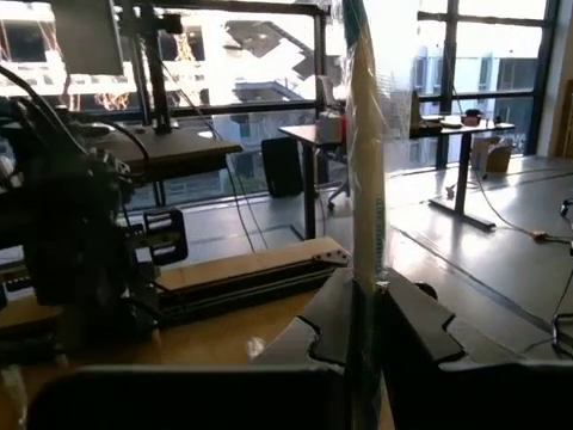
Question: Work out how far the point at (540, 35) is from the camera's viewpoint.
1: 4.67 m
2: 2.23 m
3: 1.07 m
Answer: 1

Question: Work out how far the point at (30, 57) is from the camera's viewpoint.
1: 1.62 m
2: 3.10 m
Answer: 2

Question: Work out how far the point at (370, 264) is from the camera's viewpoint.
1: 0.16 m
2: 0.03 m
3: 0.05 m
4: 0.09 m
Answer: 4

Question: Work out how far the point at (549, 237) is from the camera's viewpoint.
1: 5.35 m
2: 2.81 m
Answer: 2

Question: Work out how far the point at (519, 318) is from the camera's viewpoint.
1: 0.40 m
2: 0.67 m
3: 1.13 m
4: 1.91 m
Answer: 4

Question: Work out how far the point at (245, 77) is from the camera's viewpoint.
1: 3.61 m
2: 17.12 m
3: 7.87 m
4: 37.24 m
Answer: 1

